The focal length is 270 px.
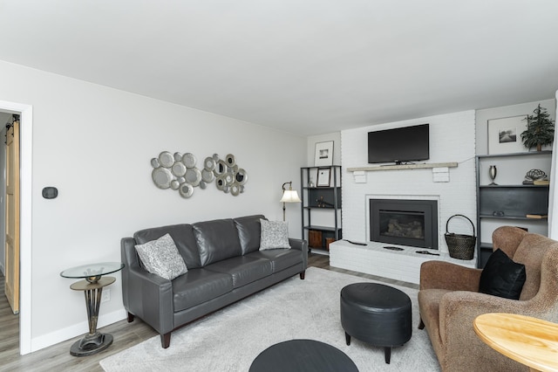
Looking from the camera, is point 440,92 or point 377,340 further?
point 440,92

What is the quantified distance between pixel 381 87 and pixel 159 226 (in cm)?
313

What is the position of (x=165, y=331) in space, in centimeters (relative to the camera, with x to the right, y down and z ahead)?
(-99, 127, 239)

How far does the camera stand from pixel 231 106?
12.3ft

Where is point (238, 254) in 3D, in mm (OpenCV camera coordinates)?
(-563, 951, 3797)

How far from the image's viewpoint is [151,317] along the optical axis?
8.22 ft

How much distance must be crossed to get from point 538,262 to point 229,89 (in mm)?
3083

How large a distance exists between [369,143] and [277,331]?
140 inches

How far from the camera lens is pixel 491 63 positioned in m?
2.49

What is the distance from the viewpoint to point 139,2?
1.62 metres

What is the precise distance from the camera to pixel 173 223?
357cm

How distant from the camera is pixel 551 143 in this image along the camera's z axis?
3520 mm

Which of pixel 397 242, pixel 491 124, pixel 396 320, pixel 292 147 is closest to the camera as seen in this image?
pixel 396 320

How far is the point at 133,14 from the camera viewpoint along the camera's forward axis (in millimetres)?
1732

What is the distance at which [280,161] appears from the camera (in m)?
5.34

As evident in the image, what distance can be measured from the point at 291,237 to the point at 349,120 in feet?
8.30

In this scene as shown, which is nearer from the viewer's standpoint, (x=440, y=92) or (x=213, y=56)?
(x=213, y=56)

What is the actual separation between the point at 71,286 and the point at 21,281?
45 cm

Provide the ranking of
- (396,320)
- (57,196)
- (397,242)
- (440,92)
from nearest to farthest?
1. (396,320)
2. (57,196)
3. (440,92)
4. (397,242)

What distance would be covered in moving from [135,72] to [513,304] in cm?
348

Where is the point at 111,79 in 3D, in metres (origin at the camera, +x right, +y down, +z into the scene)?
(-1.70, -1.08, 2.77)

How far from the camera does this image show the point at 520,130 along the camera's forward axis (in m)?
3.78

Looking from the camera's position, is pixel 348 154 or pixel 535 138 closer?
pixel 535 138
